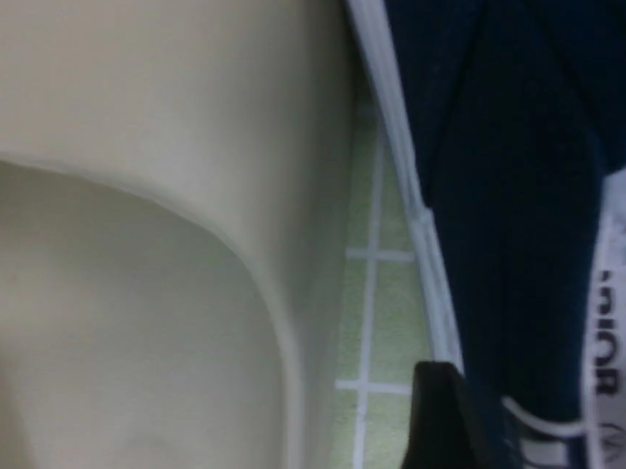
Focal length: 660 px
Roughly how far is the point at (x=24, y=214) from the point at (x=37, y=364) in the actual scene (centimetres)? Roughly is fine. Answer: 4 cm
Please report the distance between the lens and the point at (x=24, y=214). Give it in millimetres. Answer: 166 mm
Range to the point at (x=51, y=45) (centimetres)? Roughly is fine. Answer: 11 cm
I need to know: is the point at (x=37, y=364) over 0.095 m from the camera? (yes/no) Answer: yes
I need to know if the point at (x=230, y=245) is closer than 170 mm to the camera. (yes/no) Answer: yes
